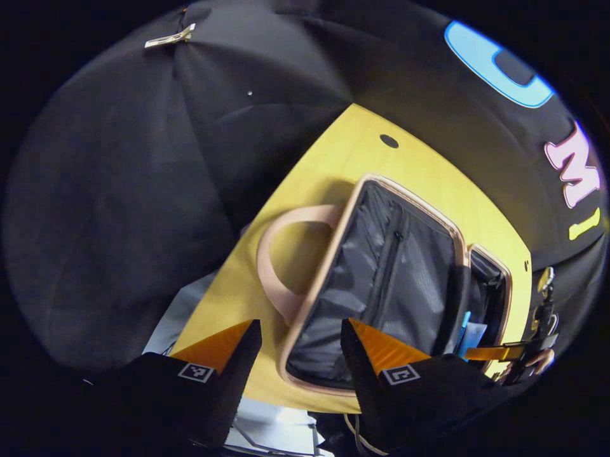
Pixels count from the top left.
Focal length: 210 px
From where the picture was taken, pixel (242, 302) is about 21.3 centimetres away.
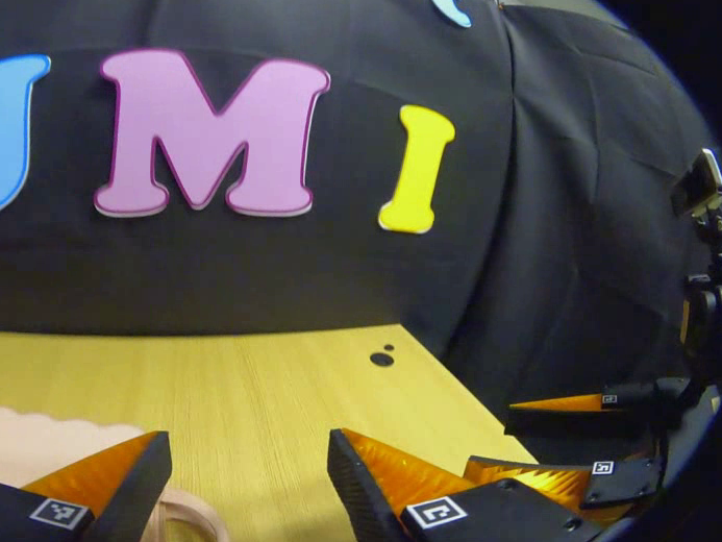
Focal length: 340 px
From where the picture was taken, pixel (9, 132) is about 25.2 centimetres away.
